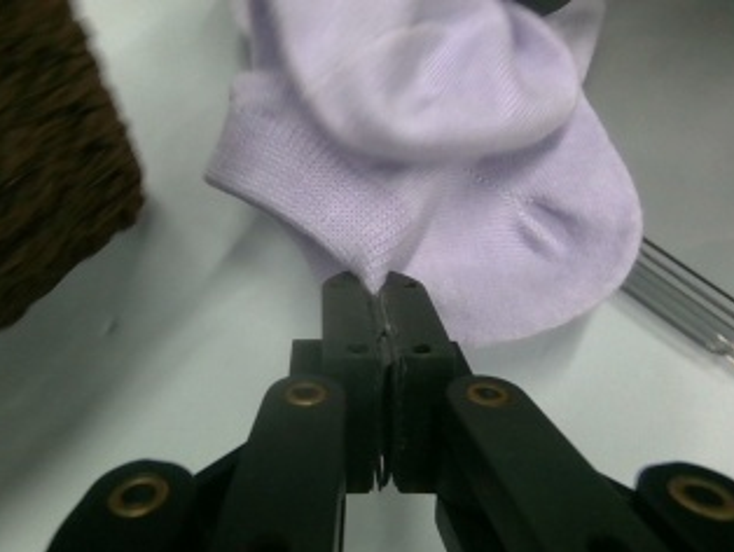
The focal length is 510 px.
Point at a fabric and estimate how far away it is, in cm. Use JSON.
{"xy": [414, 141], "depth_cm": 9.8}
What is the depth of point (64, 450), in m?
0.104
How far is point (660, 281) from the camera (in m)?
0.133
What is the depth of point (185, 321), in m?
0.117
